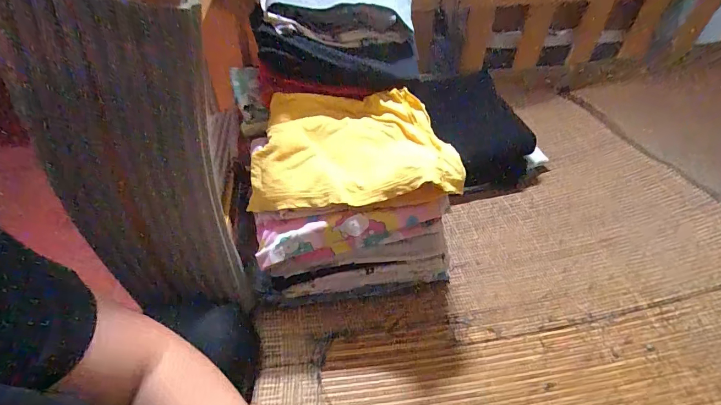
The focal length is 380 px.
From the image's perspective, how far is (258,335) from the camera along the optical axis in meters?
0.488

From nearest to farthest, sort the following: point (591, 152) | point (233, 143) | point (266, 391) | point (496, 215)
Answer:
1. point (266, 391)
2. point (233, 143)
3. point (496, 215)
4. point (591, 152)

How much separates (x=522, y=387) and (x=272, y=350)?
1.032ft

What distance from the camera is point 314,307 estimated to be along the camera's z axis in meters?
0.538

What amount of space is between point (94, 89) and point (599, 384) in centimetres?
60.3

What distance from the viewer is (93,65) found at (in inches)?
10.41

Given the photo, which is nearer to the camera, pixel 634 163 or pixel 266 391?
pixel 266 391

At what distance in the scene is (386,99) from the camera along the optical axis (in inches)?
22.16

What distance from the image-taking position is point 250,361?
46.9 cm

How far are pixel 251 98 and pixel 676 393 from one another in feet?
2.191

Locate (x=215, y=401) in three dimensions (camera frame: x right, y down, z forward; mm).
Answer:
(-119, 164, 314)

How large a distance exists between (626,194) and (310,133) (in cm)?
55.6

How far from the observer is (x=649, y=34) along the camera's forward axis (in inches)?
35.32

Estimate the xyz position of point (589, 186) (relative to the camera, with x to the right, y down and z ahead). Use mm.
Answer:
(417, -30, 698)

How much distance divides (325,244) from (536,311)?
321 mm

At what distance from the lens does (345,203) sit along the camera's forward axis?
0.453 meters

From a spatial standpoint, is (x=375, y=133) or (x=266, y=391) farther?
(x=375, y=133)

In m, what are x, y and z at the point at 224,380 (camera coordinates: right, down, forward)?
(-0.119, 0.156, 0.335)

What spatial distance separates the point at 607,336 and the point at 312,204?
0.425m

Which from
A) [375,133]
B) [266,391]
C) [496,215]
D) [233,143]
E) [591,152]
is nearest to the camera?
[266,391]

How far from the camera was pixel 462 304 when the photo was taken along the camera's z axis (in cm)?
55.2

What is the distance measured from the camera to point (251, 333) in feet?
1.587

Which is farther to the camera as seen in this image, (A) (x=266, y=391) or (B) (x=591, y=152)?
(B) (x=591, y=152)
